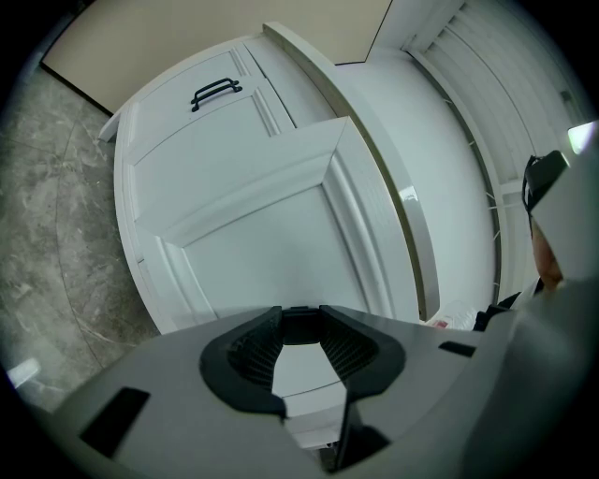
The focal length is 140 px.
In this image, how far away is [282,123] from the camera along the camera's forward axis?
230 millimetres

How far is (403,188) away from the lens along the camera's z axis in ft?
0.681

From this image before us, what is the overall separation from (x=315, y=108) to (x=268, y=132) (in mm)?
116

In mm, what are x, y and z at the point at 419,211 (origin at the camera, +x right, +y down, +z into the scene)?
(222, -50, 211)

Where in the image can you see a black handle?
(216, 93)

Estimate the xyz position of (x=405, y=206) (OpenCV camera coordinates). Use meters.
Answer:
(0.186, -0.057, 0.209)

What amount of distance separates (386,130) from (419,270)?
27.2 centimetres

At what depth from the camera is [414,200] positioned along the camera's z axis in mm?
210

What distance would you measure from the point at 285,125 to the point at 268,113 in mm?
50

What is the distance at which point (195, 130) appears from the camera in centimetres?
22.0

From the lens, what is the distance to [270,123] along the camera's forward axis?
229mm

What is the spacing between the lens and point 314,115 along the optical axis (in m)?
0.232

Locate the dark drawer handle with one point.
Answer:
(299, 325)

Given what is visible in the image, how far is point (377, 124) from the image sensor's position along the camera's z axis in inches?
7.87

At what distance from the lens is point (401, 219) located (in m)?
0.216
